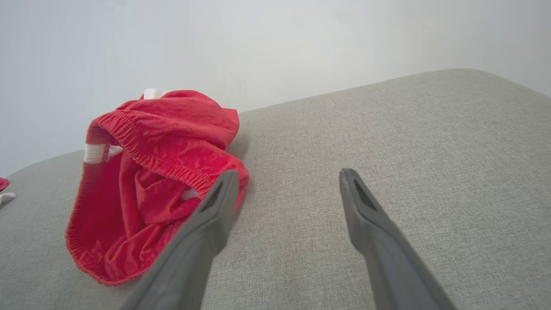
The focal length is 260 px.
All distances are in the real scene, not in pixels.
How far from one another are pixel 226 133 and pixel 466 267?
25.1 cm

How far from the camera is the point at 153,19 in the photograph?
1.957 feet

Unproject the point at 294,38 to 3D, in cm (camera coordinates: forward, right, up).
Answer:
(59.6, 4.4, 26.7)

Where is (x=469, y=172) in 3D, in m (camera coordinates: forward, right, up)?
(0.225, 0.186, -0.016)

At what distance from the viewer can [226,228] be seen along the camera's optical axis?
90mm

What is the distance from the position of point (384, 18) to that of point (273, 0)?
0.249 meters

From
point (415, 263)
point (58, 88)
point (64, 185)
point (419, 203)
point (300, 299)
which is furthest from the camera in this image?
point (58, 88)

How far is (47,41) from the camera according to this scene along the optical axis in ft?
2.077

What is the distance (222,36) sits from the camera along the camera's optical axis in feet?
1.985

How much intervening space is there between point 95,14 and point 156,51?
0.142 meters

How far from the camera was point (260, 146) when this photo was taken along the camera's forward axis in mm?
354

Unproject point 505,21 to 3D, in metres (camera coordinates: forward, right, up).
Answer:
(0.536, 0.524, 0.308)

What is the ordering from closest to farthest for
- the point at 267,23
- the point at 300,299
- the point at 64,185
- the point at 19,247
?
the point at 300,299, the point at 19,247, the point at 64,185, the point at 267,23

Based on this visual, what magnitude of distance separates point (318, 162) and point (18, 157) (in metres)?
0.977

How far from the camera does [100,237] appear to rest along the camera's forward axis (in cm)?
23.9

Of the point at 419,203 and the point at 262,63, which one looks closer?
the point at 419,203

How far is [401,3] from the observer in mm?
543

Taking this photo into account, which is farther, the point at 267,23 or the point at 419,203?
the point at 267,23

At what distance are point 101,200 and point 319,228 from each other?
0.656 feet

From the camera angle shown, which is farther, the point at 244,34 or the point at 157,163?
the point at 244,34

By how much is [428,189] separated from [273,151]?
185mm

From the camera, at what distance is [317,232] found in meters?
0.217

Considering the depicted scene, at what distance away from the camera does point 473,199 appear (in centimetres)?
20.1
